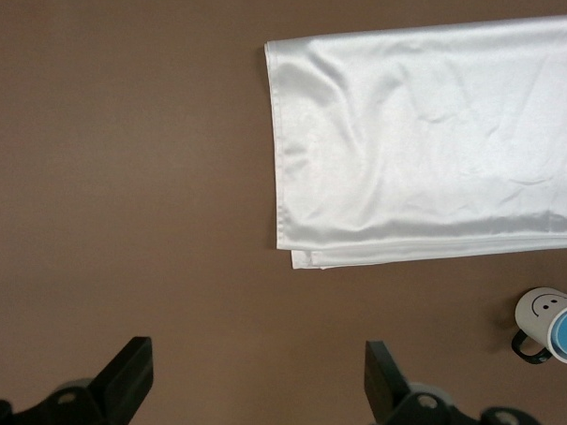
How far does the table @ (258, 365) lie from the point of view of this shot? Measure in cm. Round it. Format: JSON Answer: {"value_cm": 61}
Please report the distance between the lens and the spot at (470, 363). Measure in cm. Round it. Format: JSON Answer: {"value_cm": 61}
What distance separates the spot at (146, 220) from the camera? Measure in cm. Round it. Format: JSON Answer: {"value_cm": 58}
